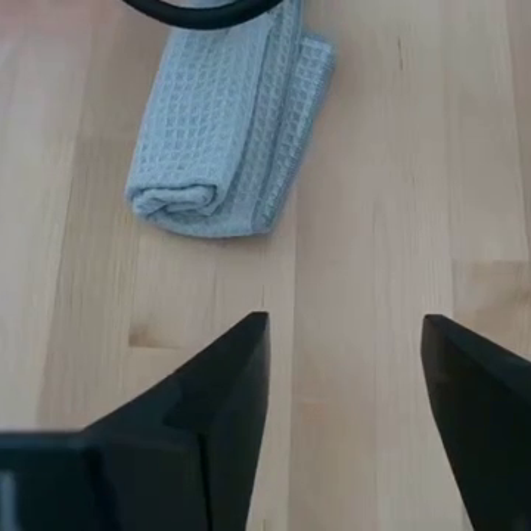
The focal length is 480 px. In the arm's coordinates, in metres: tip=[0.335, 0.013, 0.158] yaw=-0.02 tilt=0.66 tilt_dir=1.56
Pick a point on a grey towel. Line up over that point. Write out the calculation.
Grey towel: at (244, 75)
Spot straight below the gripper: (321, 388)
Error right in the image ~ -0.043 m
Error up in the image ~ 0.167 m
Image right, in the arm's axes = (cos(yaw), sin(yaw)) = (cos(-0.02), sin(-0.02)) = (1.000, -0.020)
Image up, in the arm's axes = (-sin(yaw), cos(yaw)) = (0.020, 1.000)
Move = error right * image right + error up * image up = -0.043 * (1.000, -0.020) + 0.167 * (0.020, 1.000) = (-0.040, 0.168) m
New position = tip + move = (0.335, 0.013) + (-0.040, 0.168) = (0.295, 0.181) m
Length of the move = sqrt((-0.040)**2 + 0.168**2) = 0.173 m
Lined up already (within 0.02 m)? 0.173 >= 0.02, so no
